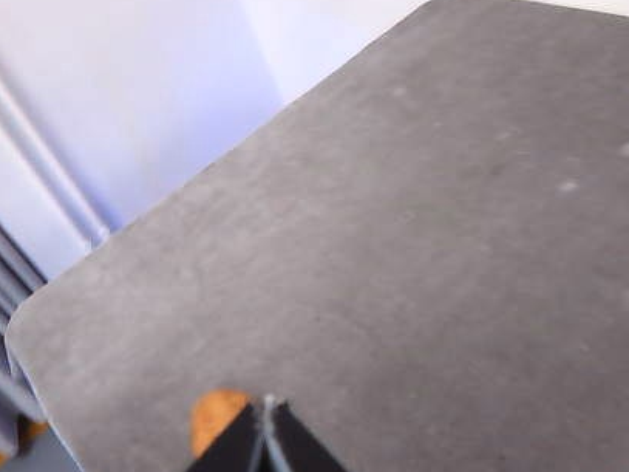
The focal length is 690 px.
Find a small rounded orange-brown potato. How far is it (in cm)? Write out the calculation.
Location: (218, 406)
Opposite edges: (190, 437), (233, 389)
Apparent size = sqrt((233 - 190)**2 + (437 - 389)**2) = 64 px
True size ~ 5.7 cm
Depth = focal length * true size / apparent size = 690 * 5.7 / 64 = 61.5 cm
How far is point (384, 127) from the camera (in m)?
0.834
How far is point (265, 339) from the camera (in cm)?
66.5
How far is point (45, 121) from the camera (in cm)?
123.5
